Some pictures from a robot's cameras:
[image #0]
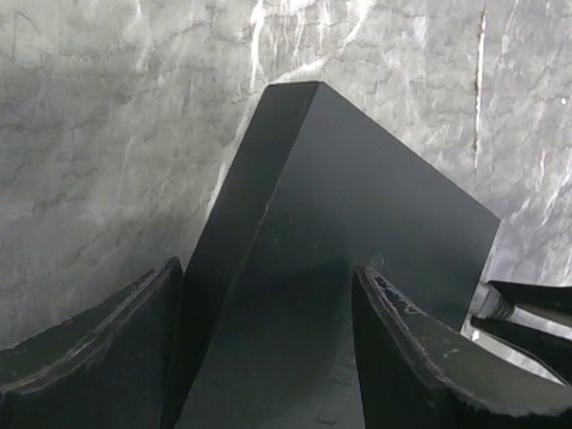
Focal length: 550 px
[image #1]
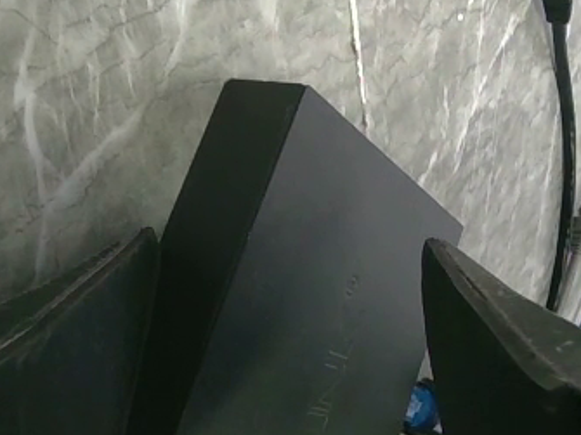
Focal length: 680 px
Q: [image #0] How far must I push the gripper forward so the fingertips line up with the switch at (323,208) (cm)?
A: 1.6
